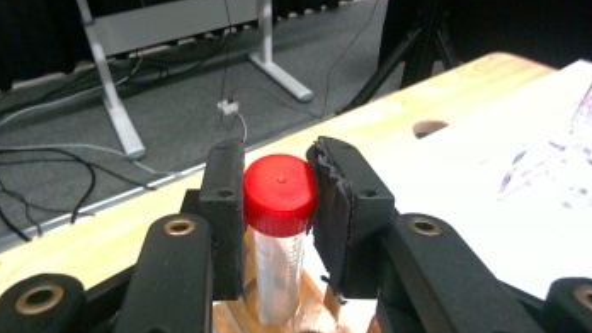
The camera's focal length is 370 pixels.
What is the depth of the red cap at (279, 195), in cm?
9.0
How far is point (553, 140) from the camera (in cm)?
25.1
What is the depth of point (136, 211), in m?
0.337
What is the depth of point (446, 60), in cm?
137.2
